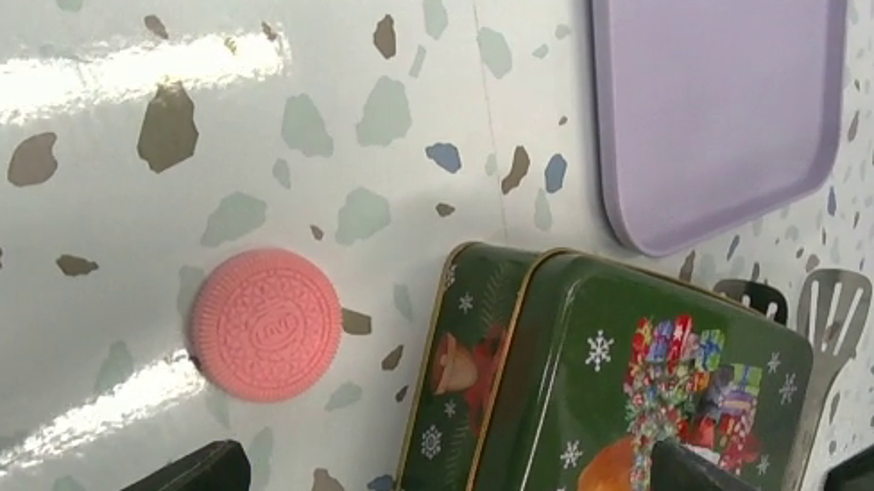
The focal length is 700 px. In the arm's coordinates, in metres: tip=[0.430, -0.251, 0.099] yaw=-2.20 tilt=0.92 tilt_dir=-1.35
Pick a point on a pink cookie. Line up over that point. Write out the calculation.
Pink cookie: at (267, 310)
Going straight down, the gripper lands at: (274, 379)
Gap right in the image ≈ -0.001 m
Gap up in the image ≈ 0.022 m
Image right, in the arm's axes = (cos(yaw), sin(yaw)) = (cos(-2.20), sin(-2.20)) = (-0.589, -0.808)
Image up, in the arm's axes = (-sin(yaw), cos(yaw)) = (0.808, -0.589)
Move = gap right · image right + gap up · image up = -0.001 · (-0.589, -0.808) + 0.022 · (0.808, -0.589) = (0.018, -0.012) m
New position = tip + move = (0.430, -0.251) + (0.018, -0.012) = (0.448, -0.263) m
Length of the move = √(0.018² + (-0.012)²) = 0.022 m
Lined up before moving (within 0.02 m)? 0.022 ≥ 0.02, so no
